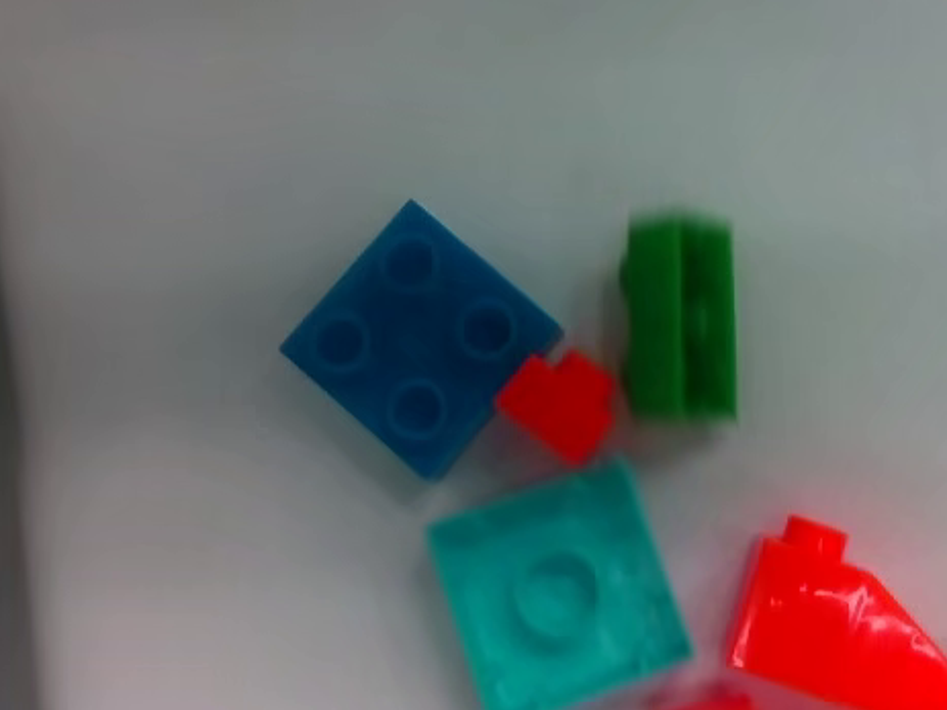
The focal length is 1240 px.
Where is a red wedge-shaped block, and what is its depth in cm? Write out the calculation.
Location: (843, 639)
Opposite edges: (827, 703), (873, 573)
Size in pixels = √((873 − 827)² + (703 − 573)²) = 138 px
Physical size ≈ 1.9 cm
Distance = focal length × physical size / size in pixels = 1240 × 1.9 / 138 = 17.1 cm
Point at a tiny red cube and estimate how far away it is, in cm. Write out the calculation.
Location: (563, 404)
Opposite edges: (521, 367), (609, 434)
Size in pixels = √((609 − 521)² + (434 − 367)²) = 111 px
Physical size ≈ 1.6 cm
Distance = focal length × physical size / size in pixels = 1240 × 1.6 / 111 = 17.9 cm
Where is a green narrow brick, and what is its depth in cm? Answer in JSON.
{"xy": [680, 318], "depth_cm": 18.2}
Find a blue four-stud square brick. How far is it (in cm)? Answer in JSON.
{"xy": [416, 334], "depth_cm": 18.7}
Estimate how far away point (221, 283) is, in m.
0.200
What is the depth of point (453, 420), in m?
0.185
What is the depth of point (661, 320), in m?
0.181
